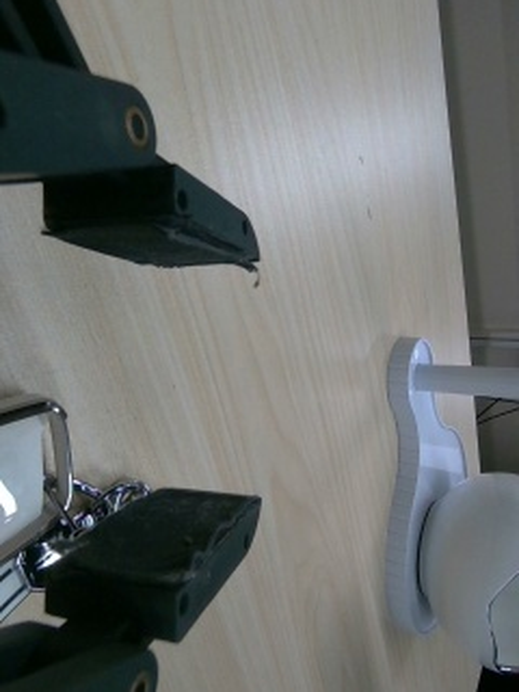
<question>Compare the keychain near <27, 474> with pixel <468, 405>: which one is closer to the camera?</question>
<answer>keychain near <27, 474></answer>
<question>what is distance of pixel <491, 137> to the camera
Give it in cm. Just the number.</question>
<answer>126.2</answer>
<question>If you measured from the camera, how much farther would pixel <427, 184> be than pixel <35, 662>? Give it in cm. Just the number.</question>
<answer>32.1</answer>
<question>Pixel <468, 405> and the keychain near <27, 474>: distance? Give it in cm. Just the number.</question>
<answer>48.7</answer>
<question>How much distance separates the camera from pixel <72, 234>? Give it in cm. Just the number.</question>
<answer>7.7</answer>
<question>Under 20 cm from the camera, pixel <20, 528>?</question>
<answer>Yes</answer>
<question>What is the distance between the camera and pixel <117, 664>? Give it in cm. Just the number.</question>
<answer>6.1</answer>
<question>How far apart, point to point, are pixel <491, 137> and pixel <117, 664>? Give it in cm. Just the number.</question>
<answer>149.5</answer>
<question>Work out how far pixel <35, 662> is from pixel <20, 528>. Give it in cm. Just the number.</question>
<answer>6.7</answer>
